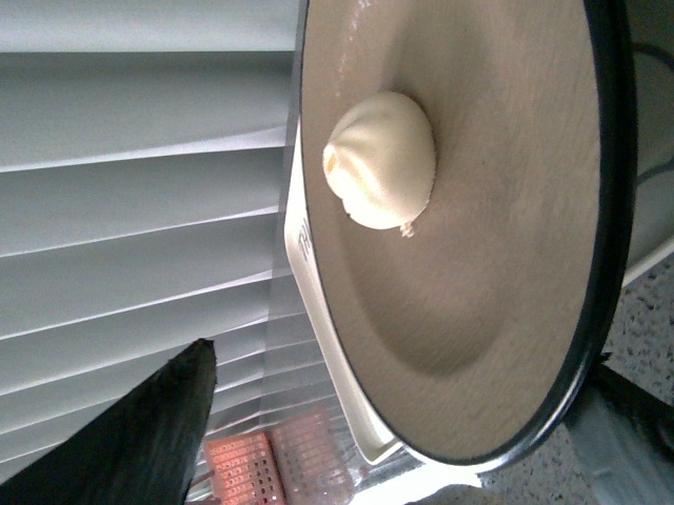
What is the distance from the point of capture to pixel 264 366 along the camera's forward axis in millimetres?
952

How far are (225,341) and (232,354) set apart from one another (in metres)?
0.053

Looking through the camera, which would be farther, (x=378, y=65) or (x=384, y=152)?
(x=378, y=65)

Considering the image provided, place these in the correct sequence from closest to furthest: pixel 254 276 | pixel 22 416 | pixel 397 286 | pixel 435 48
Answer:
pixel 435 48 → pixel 397 286 → pixel 254 276 → pixel 22 416

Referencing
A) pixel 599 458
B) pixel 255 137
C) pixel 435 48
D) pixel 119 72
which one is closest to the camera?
pixel 599 458

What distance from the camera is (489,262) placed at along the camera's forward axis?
147 millimetres

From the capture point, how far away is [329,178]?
0.182 metres

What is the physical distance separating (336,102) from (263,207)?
336mm

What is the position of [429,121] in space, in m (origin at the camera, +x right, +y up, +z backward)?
(0.036, 0.054, -0.167)

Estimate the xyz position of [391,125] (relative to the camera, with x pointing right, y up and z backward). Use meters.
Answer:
(0.021, 0.051, -0.161)

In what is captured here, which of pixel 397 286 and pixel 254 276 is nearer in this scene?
pixel 397 286

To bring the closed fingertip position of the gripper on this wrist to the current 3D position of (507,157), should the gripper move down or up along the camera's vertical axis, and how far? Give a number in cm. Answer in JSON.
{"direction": "up", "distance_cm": 5.3}

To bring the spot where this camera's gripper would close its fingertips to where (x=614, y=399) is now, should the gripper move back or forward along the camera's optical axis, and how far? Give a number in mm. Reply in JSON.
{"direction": "back", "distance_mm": 24}

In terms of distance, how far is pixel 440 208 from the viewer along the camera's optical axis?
17.1 centimetres

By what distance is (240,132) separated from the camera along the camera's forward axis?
0.432 m

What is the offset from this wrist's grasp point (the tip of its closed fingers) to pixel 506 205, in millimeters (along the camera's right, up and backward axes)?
(45, 39, -32)

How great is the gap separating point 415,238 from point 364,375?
83mm

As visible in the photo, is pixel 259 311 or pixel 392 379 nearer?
pixel 392 379

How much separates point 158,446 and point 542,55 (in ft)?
0.384

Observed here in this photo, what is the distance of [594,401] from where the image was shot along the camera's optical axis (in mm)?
81

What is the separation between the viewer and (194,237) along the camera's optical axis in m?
0.612

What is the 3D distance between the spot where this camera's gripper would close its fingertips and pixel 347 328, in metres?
0.148

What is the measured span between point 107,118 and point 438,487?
1.366 ft

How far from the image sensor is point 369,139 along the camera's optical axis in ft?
0.535

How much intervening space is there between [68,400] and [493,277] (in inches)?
34.04

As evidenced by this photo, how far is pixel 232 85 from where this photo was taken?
41.8 cm

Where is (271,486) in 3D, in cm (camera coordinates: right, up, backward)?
(-16.7, -57.7, -104.8)
